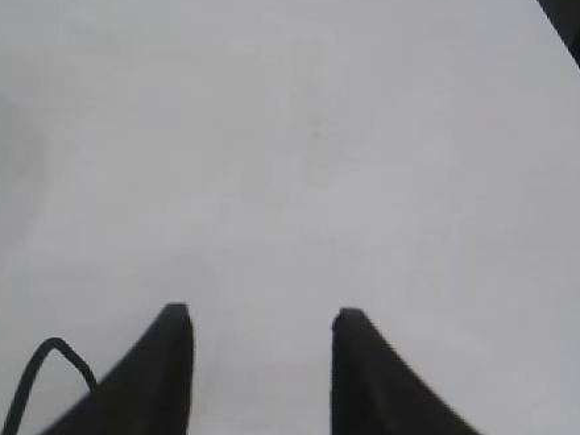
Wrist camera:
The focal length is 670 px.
hey which is further back, the spot at <429, 115> or the spot at <248, 384>
spot at <429, 115>
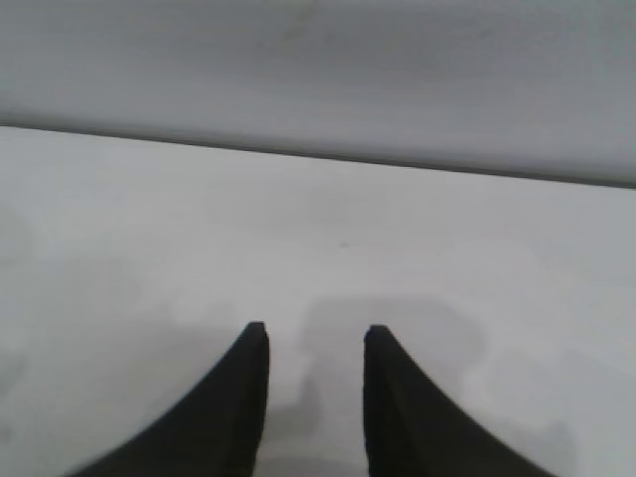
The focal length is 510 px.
hey which is further back, the spot at <371, 402> or the spot at <81, 272>
spot at <81, 272>
